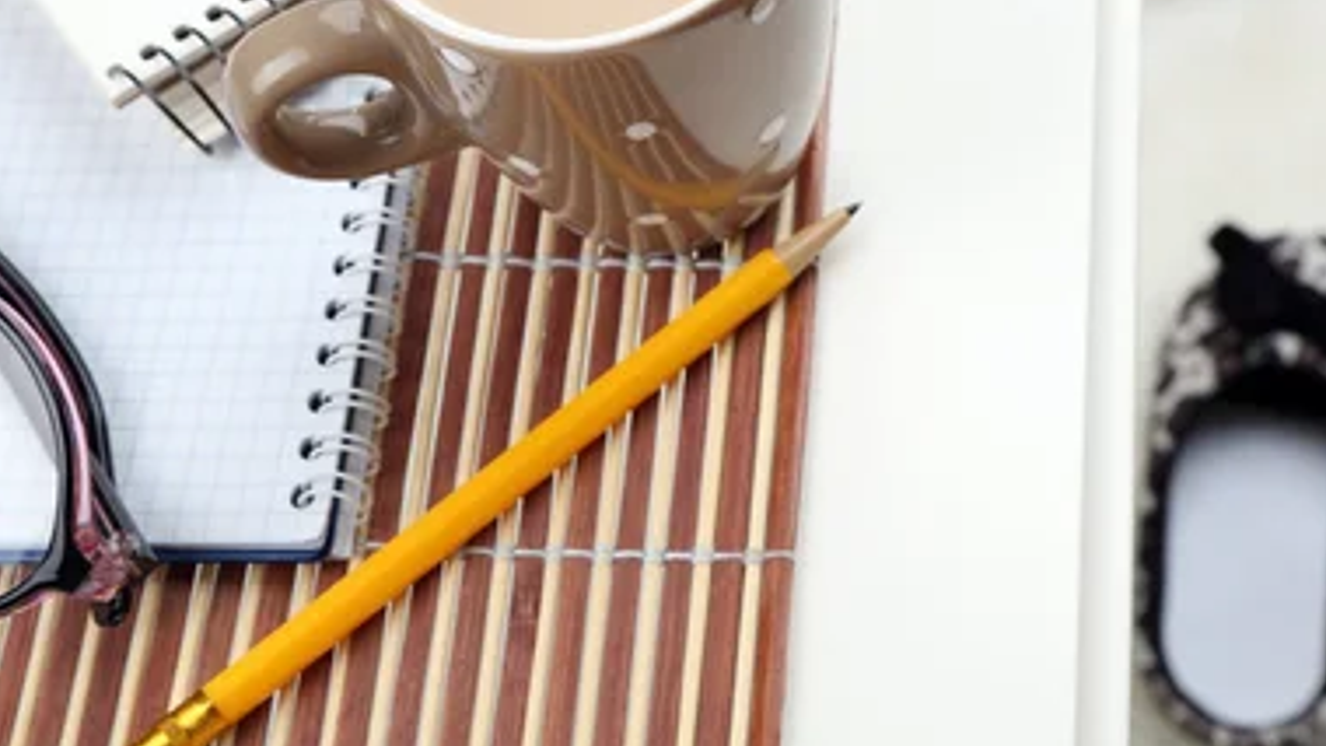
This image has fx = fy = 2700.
the cup handle grasp width - 3.1 cm.
camera range to the yellow pencil - 51.0 cm.
